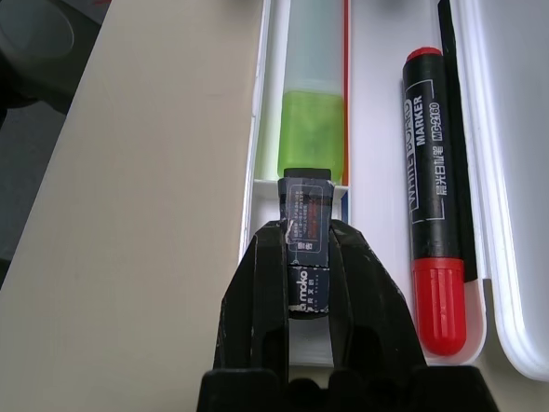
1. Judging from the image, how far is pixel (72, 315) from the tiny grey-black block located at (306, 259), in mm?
Estimated: 89 millimetres.
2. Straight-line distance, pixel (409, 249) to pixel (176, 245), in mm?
89 millimetres
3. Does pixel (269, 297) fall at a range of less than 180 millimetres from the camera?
Yes.
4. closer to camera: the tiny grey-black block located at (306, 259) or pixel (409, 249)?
The tiny grey-black block located at (306, 259).
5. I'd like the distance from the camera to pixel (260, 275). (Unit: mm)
Approximately 88 millimetres.
